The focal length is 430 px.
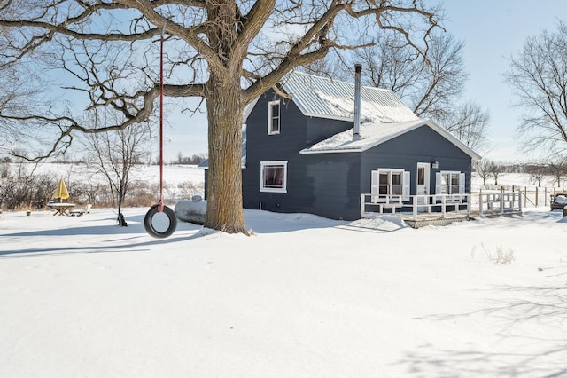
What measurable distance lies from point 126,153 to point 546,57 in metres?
26.4

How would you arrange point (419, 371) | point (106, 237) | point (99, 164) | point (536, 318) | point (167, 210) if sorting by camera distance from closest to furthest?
point (419, 371)
point (536, 318)
point (167, 210)
point (106, 237)
point (99, 164)

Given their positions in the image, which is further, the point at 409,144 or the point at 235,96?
the point at 409,144

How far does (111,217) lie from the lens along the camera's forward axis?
17.4m

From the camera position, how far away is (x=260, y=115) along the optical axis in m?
21.0

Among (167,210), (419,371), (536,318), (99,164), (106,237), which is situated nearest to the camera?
(419,371)

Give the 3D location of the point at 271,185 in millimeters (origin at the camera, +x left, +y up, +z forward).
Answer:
(574, 149, 20484)

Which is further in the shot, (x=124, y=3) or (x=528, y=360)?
(x=124, y=3)

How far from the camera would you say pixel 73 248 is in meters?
8.53

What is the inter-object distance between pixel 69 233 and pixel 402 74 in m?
30.3

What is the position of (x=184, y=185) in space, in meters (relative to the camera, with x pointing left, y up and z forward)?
(9.06, 0.37, 39.16)

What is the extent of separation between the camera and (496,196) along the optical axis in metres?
35.6

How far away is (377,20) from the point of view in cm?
1262

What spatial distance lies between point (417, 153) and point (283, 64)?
9771mm

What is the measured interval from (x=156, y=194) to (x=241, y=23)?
71.1 feet

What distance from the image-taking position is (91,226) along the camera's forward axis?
13.7 m

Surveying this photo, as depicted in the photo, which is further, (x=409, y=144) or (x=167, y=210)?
(x=409, y=144)

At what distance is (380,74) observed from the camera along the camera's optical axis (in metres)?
35.8

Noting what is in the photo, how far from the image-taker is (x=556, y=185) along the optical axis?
66.9 m

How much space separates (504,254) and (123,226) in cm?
1057

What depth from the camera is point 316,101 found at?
64.1 ft

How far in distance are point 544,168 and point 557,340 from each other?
30.6 meters

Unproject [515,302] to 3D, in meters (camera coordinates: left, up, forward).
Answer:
(-2.89, -1.41, 5.34)
